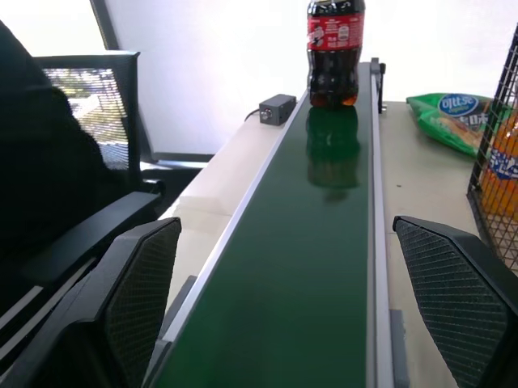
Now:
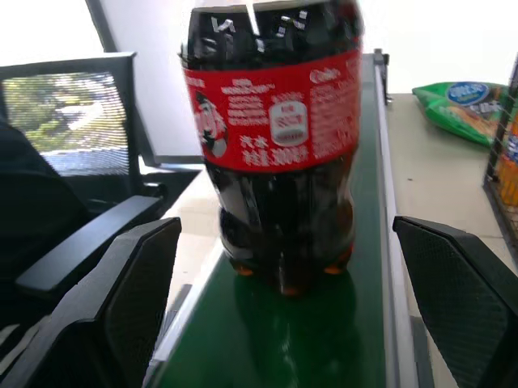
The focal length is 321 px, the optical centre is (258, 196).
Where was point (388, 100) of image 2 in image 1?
[383, 108]
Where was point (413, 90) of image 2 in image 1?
[408, 99]
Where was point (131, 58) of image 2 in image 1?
[135, 57]
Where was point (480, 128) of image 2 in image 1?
[468, 139]
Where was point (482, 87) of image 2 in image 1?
[472, 100]
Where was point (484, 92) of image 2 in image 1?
[473, 105]
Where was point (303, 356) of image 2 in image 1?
[297, 339]
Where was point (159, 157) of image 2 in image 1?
[157, 153]
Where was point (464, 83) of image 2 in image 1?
[455, 95]
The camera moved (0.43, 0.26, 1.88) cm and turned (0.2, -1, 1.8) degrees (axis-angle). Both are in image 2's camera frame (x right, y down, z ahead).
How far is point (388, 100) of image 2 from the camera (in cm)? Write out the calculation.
Same point in image 1: (383, 108)
Lens distortion: small
Corrected for the turn = (383, 108) rotated by (-0.2, 1, -1.8) degrees = (387, 105)
Shift in y = 105 - 100 = 5 px, too small to triangulate
Depth by eye ≈ 52.3 cm
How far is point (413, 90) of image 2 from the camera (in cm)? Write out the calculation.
Same point in image 1: (408, 99)
Lens distortion: small
Corrected for the turn = (408, 99) rotated by (-0.2, 1, -1.8) degrees = (412, 95)
Shift in y = 95 - 90 = 5 px, too small to triangulate
Depth by eye ≈ 50.6 cm
